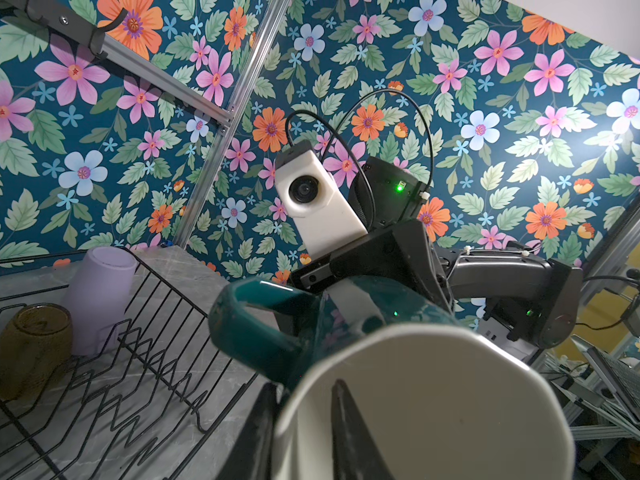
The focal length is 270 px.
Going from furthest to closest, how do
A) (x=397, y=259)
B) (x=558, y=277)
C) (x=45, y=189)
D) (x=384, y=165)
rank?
(x=45, y=189) > (x=558, y=277) > (x=384, y=165) > (x=397, y=259)

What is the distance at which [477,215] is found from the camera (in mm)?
727

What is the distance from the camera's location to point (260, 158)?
809 mm

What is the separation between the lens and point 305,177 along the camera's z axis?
0.601 ft

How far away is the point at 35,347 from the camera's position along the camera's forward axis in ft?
0.903

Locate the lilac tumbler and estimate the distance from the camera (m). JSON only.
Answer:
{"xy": [102, 291], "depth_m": 0.347}

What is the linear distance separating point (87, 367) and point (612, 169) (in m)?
1.117

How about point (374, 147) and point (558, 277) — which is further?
point (374, 147)

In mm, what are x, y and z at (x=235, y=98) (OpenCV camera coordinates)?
(-246, -381, 765)

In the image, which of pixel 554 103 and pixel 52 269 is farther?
pixel 554 103

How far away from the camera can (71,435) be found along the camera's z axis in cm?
30.1

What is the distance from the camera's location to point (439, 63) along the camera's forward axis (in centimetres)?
70.0

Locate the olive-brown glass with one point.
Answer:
(27, 353)

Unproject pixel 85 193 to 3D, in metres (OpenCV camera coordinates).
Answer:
(-0.470, -0.087, 0.513)

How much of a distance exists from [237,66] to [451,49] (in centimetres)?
55.3

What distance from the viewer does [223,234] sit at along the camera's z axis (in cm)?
86.0

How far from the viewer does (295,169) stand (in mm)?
177

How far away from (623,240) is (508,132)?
34.4cm

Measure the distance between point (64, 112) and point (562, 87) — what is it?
1024mm
